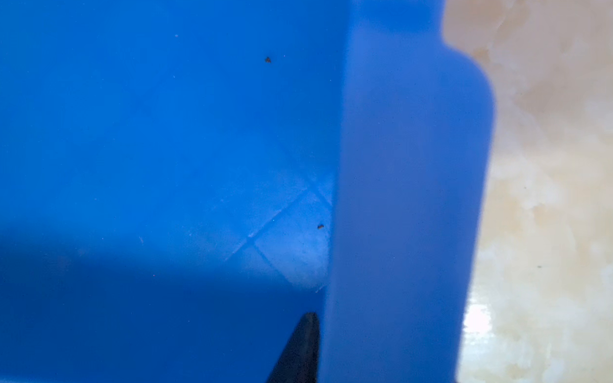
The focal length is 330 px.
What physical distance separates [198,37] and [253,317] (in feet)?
0.386

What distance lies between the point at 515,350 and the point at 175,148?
173 millimetres

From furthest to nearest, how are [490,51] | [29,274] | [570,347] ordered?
[29,274] > [570,347] > [490,51]

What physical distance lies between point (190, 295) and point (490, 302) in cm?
13.6

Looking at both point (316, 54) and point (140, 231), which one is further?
point (140, 231)

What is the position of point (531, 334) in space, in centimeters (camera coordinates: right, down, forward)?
(10.2, 6.0, 14.4)

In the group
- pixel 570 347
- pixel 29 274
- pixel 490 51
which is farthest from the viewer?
pixel 29 274

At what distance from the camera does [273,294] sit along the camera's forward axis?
0.527 feet

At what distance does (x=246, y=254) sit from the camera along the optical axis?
15.8cm

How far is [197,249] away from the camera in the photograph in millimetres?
163

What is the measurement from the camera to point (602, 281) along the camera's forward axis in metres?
0.131

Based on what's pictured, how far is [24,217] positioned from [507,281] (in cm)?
22.0

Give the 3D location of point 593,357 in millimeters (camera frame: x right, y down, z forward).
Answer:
(129, 70, 141)

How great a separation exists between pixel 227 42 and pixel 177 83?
0.090 feet

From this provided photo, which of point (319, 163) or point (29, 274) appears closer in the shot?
point (319, 163)

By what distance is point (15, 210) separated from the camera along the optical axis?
0.579ft

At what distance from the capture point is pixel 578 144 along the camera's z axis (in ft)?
0.388

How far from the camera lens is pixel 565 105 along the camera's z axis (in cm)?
11.5

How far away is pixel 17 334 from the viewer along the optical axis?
0.194 metres

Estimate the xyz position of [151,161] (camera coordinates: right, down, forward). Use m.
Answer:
(-0.066, -0.014, 0.156)

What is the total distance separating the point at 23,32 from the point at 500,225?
0.713ft

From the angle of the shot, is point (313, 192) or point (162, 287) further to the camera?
point (162, 287)

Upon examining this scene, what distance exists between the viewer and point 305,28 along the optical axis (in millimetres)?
127
